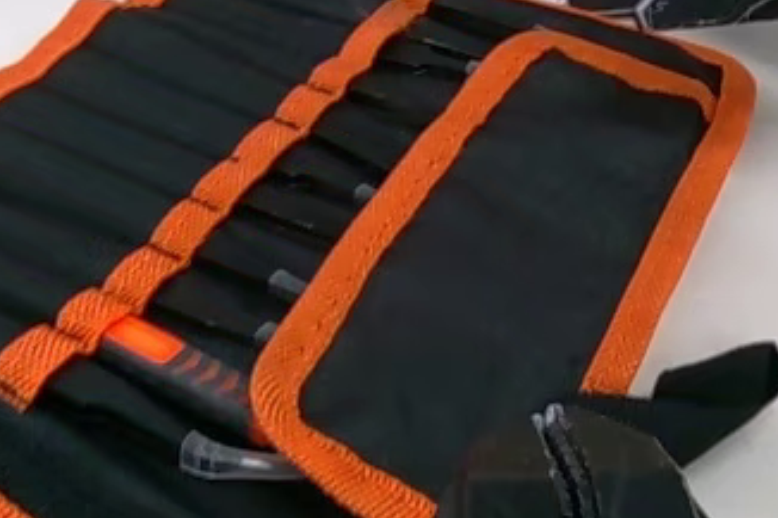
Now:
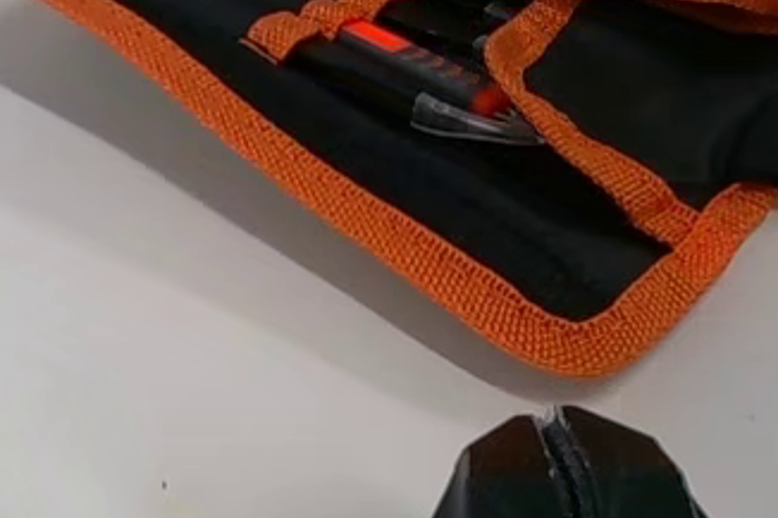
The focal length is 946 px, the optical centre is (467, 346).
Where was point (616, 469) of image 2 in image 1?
on the gripper
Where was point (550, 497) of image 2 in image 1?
on the gripper
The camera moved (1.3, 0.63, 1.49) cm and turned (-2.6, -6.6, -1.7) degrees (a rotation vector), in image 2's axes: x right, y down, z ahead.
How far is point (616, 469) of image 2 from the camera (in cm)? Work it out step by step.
In image 1: it moves with the camera, so can't triangulate
Estimated depth ≈ 7.7 cm
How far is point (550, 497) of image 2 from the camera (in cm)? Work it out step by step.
In image 1: it moves with the camera, so can't triangulate
Estimated depth ≈ 7.5 cm
